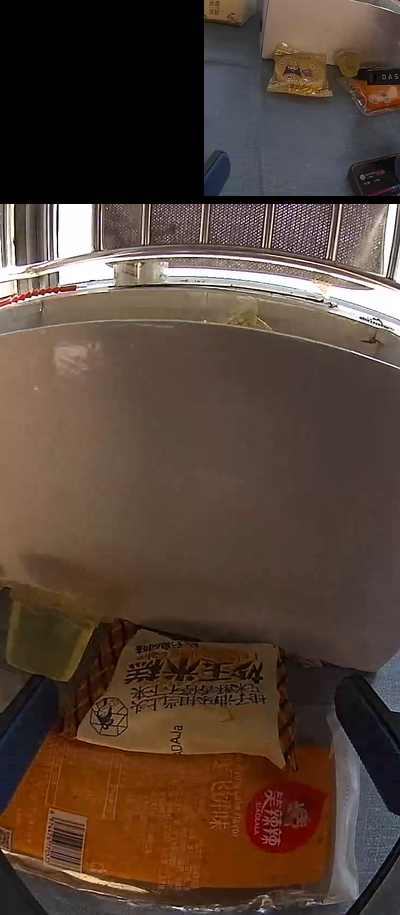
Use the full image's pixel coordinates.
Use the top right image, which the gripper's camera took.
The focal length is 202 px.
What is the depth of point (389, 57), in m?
0.369
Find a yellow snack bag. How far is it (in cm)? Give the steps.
Location: (299, 74)
Opposite edges: (274, 67), (326, 73)
Size in the image = sqrt((326 - 274)^2 + (73 - 67)^2) = 52 px
Actual size: about 7.5 cm
Depth = focal length * actual size / size in the image = 202 * 7.5 / 52 = 29.1 cm
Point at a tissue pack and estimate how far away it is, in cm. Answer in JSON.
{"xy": [223, 4], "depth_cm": 35.5}
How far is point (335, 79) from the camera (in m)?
0.317
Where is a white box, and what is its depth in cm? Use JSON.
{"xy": [327, 24], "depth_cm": 29.6}
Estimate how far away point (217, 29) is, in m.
0.362
